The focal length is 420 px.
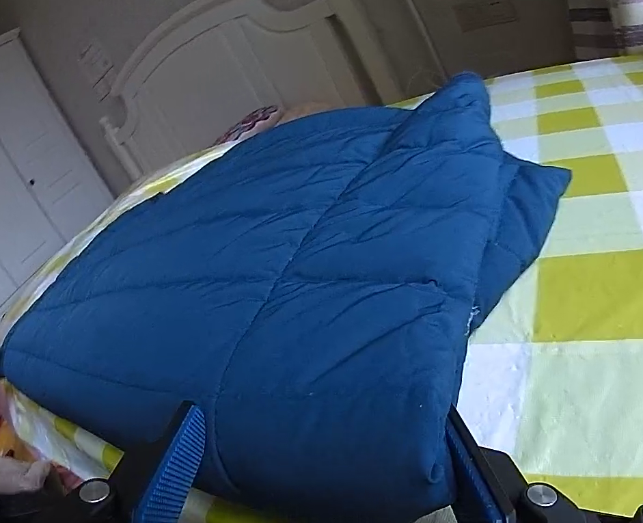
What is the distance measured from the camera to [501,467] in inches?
3.15

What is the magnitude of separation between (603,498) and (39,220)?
2505 millimetres

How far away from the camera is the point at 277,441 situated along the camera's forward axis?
10.3 centimetres

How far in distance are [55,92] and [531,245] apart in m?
2.690

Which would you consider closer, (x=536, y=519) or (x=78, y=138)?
(x=536, y=519)

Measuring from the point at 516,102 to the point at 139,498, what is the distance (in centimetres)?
42.1

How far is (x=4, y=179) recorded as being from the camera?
181.3 centimetres

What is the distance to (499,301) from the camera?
0.155 metres

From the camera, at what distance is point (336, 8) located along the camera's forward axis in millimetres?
1104

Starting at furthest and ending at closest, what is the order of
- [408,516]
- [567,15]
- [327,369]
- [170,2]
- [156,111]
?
[156,111]
[170,2]
[567,15]
[327,369]
[408,516]

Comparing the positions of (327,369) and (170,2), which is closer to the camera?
(327,369)

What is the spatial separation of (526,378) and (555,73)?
0.423 m

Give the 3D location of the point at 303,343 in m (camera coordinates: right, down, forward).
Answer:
(-0.005, 0.023, 0.119)

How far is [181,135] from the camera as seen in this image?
171.7 centimetres

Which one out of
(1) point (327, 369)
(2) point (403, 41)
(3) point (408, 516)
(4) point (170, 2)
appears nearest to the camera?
(3) point (408, 516)

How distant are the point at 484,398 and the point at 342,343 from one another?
51 mm

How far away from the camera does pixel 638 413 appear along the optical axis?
9.1 cm

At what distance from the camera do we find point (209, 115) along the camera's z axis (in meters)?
1.585

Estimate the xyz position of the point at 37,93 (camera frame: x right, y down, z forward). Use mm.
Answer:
(-1670, -1064, 1980)

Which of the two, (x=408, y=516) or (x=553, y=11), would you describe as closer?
(x=408, y=516)

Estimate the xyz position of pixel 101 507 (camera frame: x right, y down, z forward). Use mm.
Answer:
(-42, 46, 63)

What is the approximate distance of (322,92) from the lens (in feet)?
4.332

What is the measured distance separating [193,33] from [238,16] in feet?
0.736
